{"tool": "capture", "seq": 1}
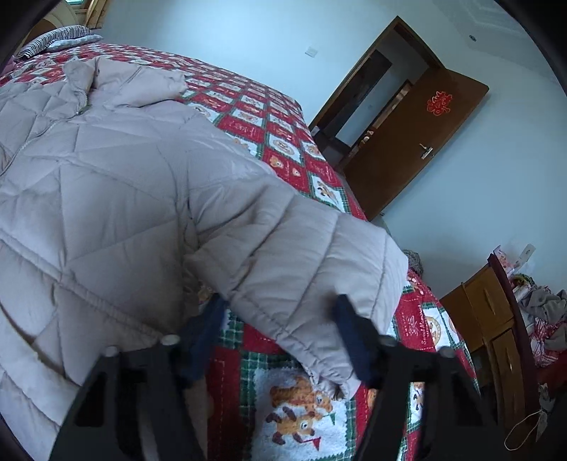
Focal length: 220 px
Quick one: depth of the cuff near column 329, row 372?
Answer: 9.9 cm
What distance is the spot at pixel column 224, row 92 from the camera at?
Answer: 54.1 cm
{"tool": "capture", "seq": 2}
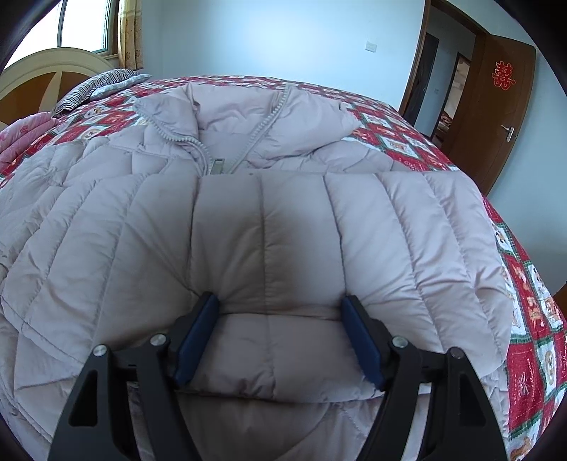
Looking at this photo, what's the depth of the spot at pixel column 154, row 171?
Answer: 16.3 cm
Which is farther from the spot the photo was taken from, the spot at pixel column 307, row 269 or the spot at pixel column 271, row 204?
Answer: The spot at pixel column 271, row 204
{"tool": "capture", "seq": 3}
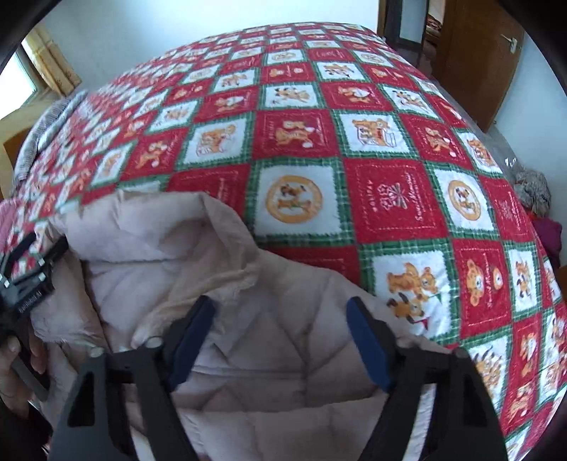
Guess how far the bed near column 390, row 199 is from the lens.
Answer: 18.0 cm
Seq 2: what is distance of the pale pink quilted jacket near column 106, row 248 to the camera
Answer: 9.1 cm
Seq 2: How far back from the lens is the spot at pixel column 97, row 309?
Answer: 7.1 cm
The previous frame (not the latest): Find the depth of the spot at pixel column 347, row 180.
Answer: 14.8 cm
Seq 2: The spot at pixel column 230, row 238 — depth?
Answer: 11.3 cm
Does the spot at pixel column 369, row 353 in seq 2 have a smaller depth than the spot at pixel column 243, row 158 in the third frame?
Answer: Yep
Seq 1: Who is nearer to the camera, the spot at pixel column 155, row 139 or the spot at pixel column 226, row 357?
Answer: The spot at pixel column 226, row 357
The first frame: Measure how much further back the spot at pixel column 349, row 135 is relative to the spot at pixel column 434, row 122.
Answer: 224.4 cm
